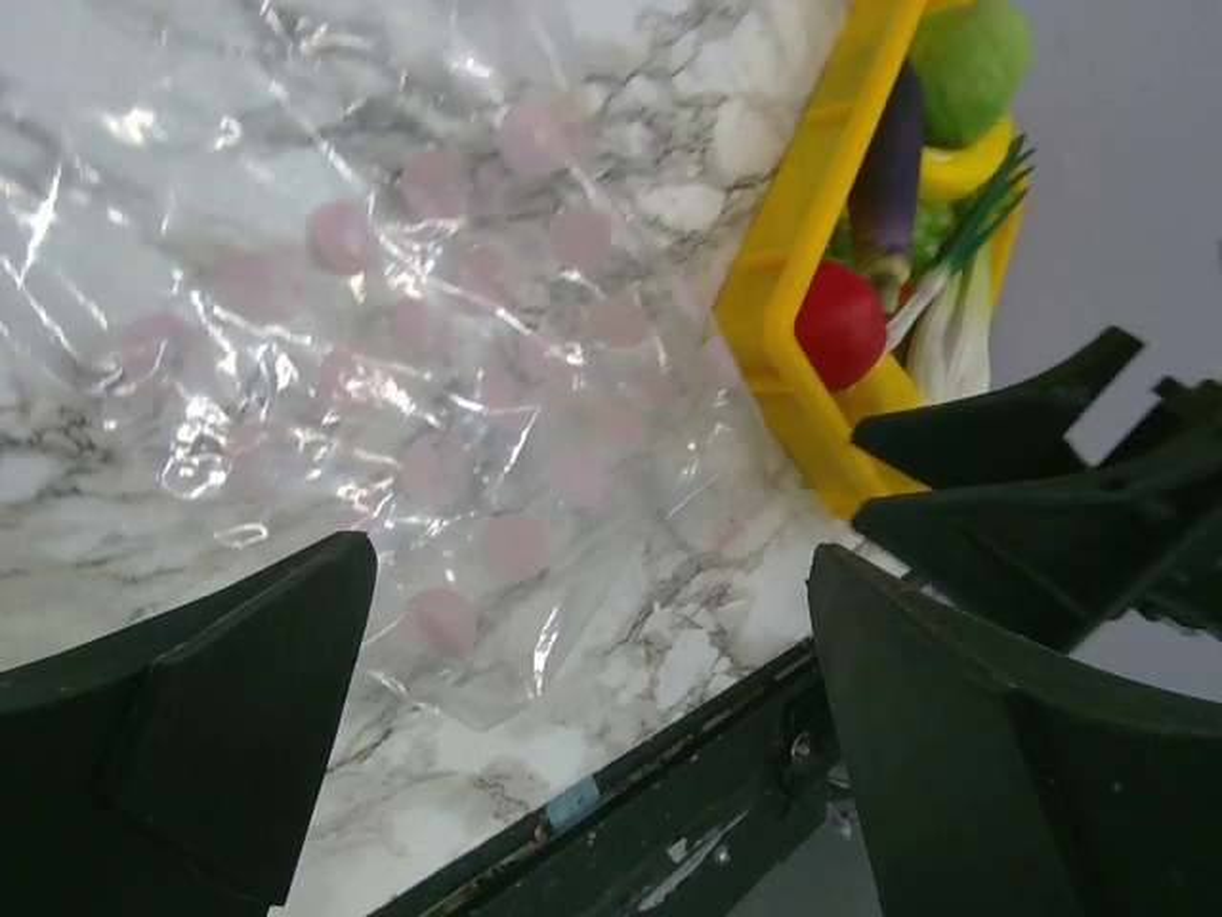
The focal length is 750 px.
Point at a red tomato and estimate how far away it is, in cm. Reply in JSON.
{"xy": [842, 323], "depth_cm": 39.8}
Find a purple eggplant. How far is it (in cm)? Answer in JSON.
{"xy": [888, 180], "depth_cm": 44.9}
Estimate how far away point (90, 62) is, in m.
0.21
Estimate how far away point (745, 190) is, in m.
0.45
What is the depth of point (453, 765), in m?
0.32
